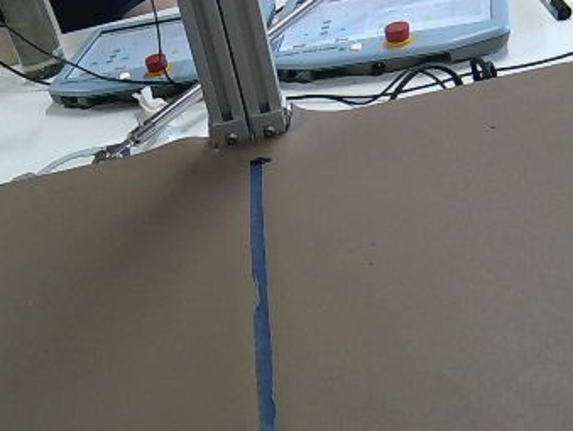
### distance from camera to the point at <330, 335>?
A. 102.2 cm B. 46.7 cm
B

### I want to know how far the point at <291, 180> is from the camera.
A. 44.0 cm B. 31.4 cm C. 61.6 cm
C

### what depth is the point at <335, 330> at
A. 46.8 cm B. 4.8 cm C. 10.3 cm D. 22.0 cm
A

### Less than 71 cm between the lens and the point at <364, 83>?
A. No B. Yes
A

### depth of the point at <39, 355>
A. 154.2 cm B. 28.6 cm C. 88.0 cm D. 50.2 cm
D

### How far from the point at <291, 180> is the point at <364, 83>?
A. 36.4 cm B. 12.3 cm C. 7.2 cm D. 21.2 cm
A

